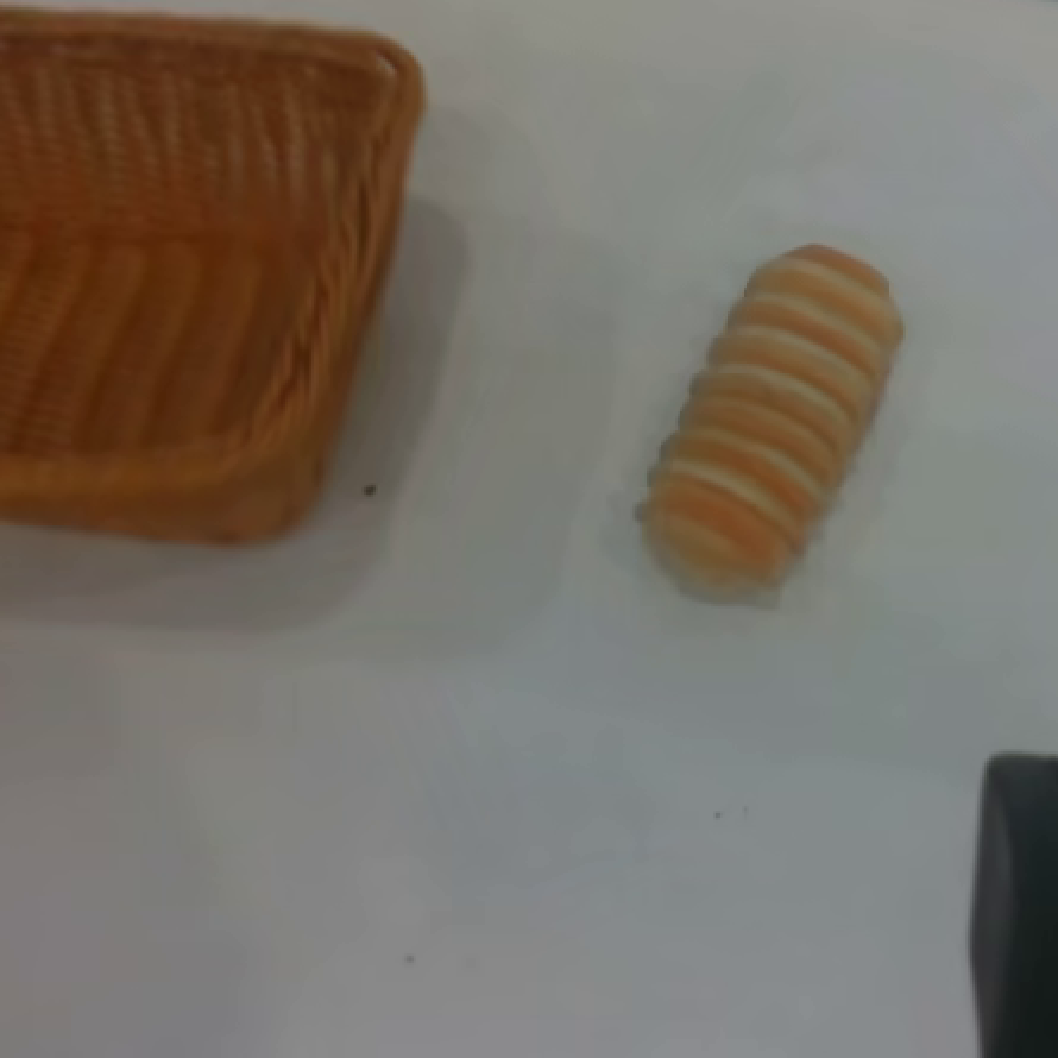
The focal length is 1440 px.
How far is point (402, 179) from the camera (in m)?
0.506
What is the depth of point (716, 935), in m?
0.447
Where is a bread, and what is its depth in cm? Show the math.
Location: (776, 417)
Endpoints: (692, 382), (854, 463)
Size in the image = √((854 - 692)² + (463 - 382)²) = 181 px
Real size ≈ 6.4 cm
Depth = focal length · real size / size in the image = 1440 · 6.4 / 181 = 50.9 cm
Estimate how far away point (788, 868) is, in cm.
45.8
